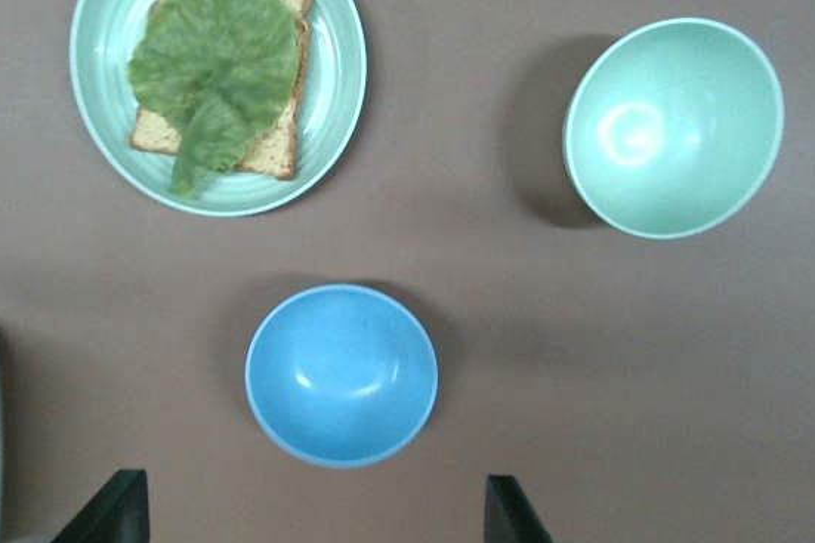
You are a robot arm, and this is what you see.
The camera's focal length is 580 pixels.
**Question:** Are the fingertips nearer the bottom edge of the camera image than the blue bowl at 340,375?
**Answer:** yes

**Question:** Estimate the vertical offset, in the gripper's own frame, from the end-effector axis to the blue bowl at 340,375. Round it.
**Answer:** down by 3 cm

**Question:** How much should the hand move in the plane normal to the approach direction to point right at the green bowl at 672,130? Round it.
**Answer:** right by 23 cm; up by 15 cm

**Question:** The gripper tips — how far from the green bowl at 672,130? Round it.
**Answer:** 38 cm

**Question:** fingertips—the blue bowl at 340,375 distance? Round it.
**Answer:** 29 cm

